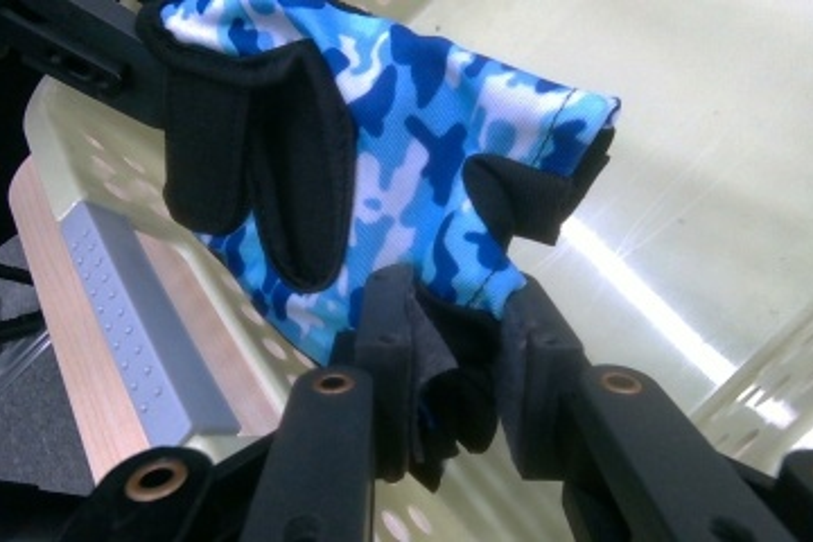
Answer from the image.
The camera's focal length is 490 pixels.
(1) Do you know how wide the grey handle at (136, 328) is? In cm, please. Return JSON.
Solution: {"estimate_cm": 1.6}
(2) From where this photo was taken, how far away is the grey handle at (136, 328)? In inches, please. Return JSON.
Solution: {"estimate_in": 4.2}
